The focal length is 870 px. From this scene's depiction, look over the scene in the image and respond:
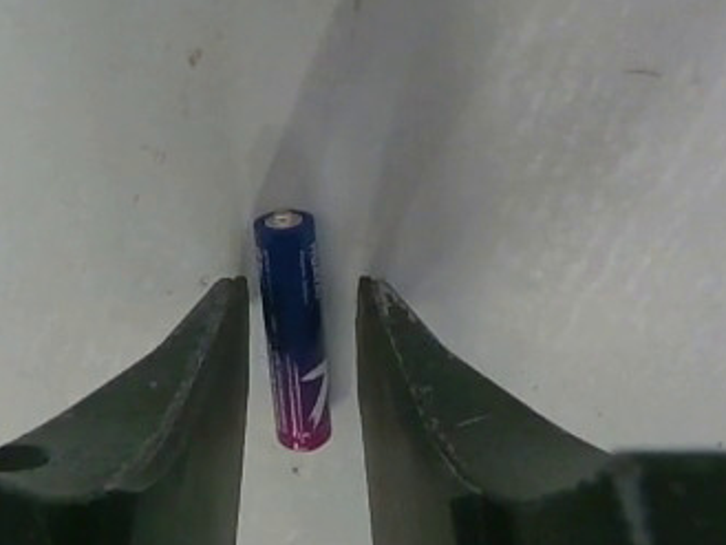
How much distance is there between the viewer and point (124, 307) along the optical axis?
15.9cm

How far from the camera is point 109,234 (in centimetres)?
15.3

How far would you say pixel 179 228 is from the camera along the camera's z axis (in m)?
0.152

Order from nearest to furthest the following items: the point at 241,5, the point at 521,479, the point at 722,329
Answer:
the point at 521,479, the point at 241,5, the point at 722,329

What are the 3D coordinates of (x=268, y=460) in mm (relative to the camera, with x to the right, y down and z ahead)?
(-19, 37, 173)

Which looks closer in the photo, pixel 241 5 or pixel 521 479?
pixel 521 479

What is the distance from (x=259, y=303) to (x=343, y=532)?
0.054 m

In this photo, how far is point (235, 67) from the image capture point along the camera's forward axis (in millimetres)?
139

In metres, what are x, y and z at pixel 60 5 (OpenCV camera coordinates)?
(-0.050, -0.044, 0.136)

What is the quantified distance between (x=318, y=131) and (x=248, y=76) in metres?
0.015

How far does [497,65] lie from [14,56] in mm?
81

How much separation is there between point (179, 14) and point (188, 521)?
91 mm

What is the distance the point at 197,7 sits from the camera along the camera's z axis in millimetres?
135

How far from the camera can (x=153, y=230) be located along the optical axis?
0.152m

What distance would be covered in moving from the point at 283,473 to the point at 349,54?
0.084 metres

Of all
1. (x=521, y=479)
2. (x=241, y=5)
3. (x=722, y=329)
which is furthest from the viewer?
(x=722, y=329)

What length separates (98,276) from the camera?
15.7 cm

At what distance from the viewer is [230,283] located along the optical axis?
0.450 ft

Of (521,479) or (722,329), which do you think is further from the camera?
(722,329)

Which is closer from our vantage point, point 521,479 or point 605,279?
point 521,479

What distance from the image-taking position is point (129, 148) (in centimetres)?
14.6

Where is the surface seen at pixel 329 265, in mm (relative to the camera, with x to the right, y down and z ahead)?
(-6, -1, 154)

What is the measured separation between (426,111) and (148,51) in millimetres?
47
